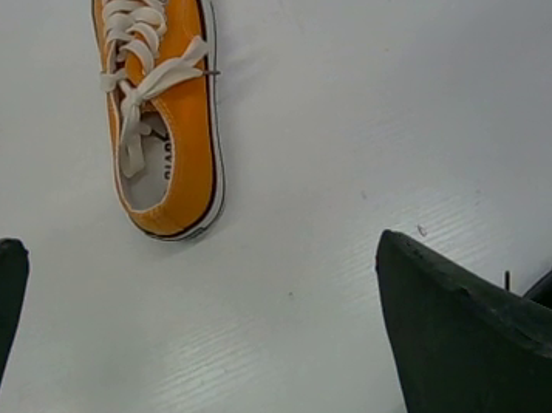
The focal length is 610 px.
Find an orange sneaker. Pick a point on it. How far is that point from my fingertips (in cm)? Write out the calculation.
Where the fingertips would meet: pixel (199, 250), depth: about 14.9 cm
Orange sneaker: pixel (153, 19), depth: about 40.7 cm
Forward = object depth - fingertip depth = 40.7 - 14.9 = 25.8 cm
Right of the fingertips: about -3.9 cm
Down from the fingertips: about -12.0 cm
Straight-line distance = sqrt(forward^2 + right^2 + down^2) = sqrt(25.8^2 + (-3.9)^2 + (-12.0)^2) = 28.7 cm
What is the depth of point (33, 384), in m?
0.42
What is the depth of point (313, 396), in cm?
37.0
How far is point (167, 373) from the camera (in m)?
0.40
